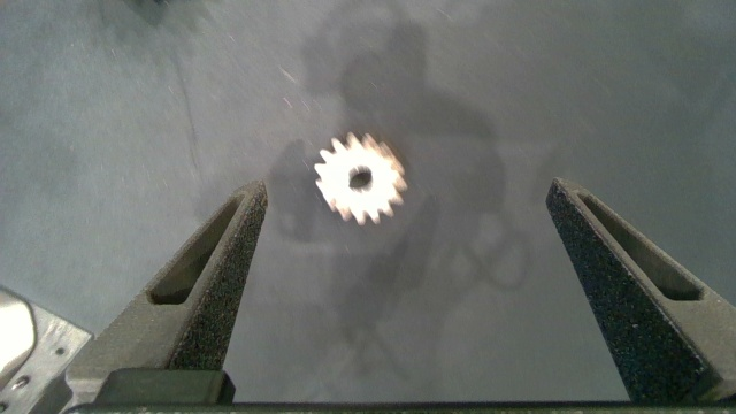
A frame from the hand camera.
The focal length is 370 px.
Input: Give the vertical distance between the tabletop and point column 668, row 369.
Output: It's 0.147 m up.
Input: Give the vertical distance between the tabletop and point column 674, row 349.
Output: Its height is 0.147 m.
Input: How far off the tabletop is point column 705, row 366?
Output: It's 0.153 m up.
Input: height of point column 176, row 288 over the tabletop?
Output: It's 0.134 m up.
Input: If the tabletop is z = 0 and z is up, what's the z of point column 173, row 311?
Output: Its height is 0.143 m.
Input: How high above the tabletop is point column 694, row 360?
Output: It's 0.151 m up.
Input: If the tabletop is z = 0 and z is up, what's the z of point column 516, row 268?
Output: Its height is 0.000 m.
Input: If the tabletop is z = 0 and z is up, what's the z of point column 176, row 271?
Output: It's 0.130 m up.
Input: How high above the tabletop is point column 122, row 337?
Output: Its height is 0.149 m.
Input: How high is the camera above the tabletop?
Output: It's 0.202 m up.
